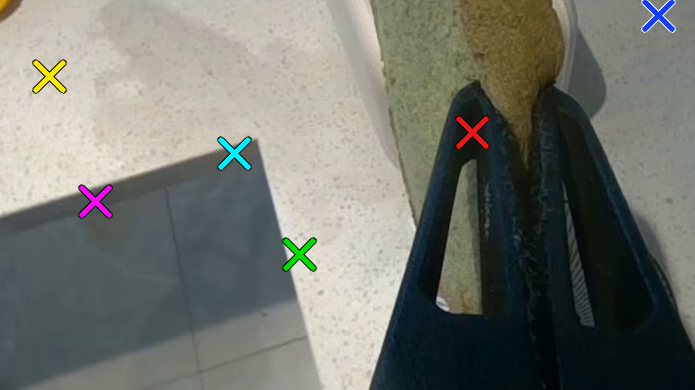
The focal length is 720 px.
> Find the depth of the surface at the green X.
20.9 inches
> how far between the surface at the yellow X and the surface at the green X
10.1 inches
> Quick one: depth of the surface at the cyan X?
22.5 inches
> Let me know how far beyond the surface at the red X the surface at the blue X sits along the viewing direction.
17.9 inches
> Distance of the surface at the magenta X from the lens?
23.0 inches
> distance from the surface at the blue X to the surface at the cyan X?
14.1 inches
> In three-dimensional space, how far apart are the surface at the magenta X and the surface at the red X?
20.7 inches
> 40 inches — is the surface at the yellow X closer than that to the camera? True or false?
True
